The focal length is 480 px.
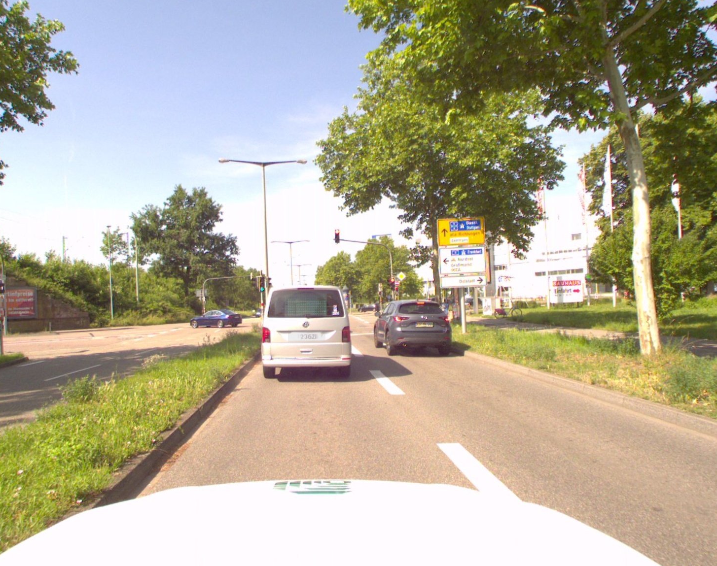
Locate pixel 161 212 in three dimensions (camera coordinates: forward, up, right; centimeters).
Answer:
(7288, 1098, -3141)

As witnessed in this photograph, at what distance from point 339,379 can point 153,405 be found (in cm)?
438

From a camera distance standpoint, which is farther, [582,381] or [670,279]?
[670,279]

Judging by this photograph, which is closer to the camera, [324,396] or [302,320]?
[324,396]

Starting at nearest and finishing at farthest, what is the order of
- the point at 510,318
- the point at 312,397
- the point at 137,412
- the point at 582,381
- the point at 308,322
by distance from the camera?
the point at 137,412
the point at 312,397
the point at 582,381
the point at 308,322
the point at 510,318

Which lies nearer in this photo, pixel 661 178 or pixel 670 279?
pixel 661 178

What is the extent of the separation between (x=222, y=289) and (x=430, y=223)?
2108 inches

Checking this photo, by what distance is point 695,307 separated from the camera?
98.3ft

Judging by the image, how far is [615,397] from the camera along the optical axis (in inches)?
297

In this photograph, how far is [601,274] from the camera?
23227 millimetres

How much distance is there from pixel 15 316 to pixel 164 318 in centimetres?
1483

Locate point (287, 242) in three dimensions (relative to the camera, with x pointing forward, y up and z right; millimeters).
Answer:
(64434, 5374, -9972)

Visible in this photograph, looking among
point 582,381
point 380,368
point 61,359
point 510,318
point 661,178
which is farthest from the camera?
point 510,318

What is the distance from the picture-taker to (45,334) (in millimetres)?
34429

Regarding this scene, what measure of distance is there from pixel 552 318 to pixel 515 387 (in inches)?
781

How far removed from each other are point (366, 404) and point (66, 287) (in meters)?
48.3

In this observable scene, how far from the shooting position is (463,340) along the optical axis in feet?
55.1

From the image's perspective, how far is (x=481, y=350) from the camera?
13.7 metres

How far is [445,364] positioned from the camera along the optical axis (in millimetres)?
12182

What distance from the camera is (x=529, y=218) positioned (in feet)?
67.5

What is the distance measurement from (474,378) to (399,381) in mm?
1564

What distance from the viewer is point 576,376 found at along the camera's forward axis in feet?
29.5

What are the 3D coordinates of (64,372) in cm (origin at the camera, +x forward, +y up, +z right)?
(1230, -244, -813)
